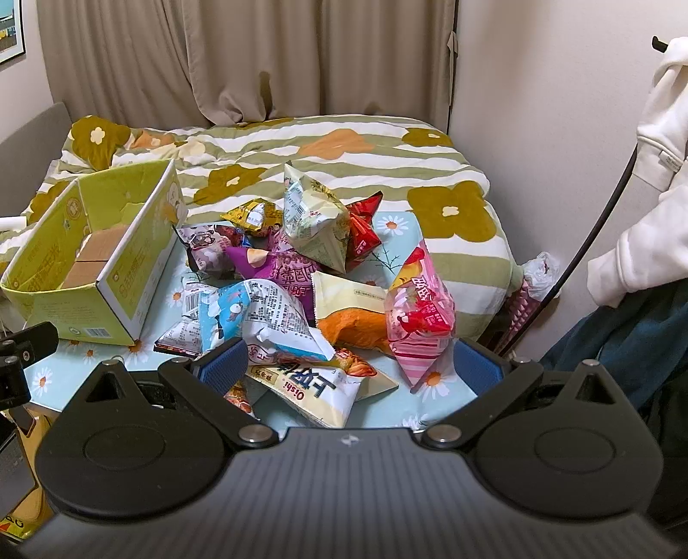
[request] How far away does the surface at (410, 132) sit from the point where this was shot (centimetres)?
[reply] 119.8 cm.
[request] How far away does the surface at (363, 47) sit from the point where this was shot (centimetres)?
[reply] 112.9 cm.
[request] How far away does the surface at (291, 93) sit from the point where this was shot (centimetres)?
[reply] 124.8 cm.
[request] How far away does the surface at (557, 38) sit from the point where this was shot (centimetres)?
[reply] 51.6 cm.
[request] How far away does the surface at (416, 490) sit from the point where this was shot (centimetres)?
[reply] 4.2 cm.
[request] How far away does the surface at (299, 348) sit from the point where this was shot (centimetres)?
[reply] 27.1 cm.
